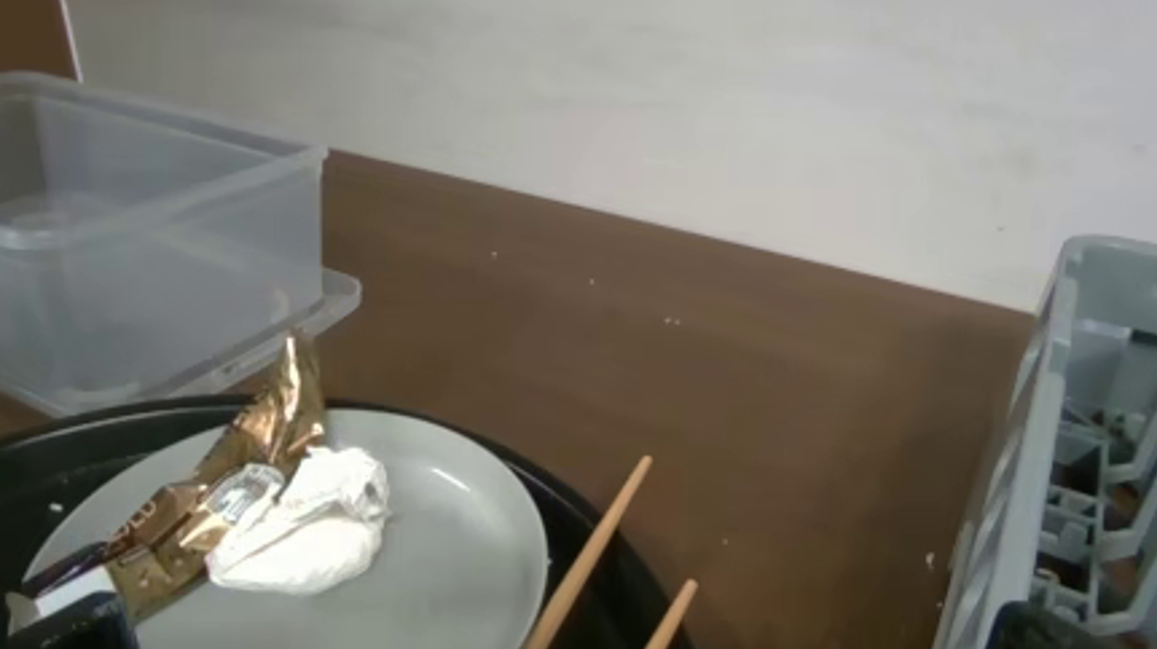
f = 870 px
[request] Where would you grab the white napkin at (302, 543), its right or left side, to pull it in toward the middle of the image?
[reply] right
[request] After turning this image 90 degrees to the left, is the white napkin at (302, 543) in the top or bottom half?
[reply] bottom
